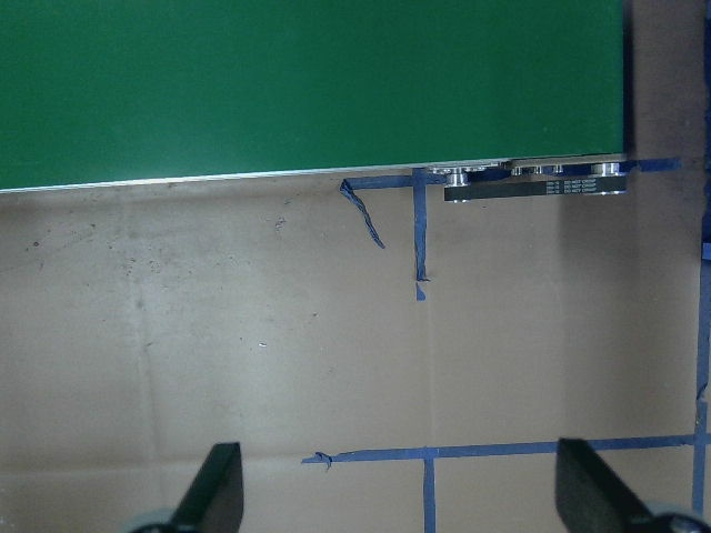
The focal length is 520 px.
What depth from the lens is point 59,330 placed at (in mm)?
453

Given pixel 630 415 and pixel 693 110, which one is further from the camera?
pixel 630 415

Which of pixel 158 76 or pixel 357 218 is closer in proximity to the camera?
pixel 158 76

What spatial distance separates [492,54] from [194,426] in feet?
1.27

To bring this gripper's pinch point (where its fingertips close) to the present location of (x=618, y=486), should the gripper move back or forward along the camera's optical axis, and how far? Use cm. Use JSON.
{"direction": "back", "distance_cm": 4.3}

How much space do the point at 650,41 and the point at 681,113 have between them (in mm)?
63

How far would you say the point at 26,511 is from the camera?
18.71 inches

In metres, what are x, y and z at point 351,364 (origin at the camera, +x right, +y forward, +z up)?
(-0.005, 0.451, -0.086)

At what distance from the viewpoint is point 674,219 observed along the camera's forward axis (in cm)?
42.9

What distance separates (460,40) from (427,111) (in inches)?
2.02

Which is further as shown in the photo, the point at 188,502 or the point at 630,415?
the point at 630,415

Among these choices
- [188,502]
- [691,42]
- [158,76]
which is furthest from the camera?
[691,42]

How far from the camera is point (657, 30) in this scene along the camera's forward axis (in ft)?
1.34

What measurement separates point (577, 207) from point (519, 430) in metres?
0.20

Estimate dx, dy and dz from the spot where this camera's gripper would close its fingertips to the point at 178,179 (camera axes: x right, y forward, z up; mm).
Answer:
(-138, 203, 119)

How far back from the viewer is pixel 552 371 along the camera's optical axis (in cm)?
44.7

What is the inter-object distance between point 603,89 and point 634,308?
0.632ft

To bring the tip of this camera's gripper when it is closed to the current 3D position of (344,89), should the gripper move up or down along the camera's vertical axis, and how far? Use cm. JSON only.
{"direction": "up", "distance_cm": 17.9}

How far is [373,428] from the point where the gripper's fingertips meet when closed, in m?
0.31

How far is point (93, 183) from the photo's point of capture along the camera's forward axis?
363 millimetres

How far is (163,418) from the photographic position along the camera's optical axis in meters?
0.46

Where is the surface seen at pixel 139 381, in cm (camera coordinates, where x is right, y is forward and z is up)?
(-19.3, 45.8, -10.2)

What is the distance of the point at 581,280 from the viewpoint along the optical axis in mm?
437

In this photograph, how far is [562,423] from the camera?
45.3 centimetres

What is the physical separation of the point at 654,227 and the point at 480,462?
0.823 ft

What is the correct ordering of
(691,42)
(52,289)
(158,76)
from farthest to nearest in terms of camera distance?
(52,289), (691,42), (158,76)

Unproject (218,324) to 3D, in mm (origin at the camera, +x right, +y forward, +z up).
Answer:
(-121, 450, -51)
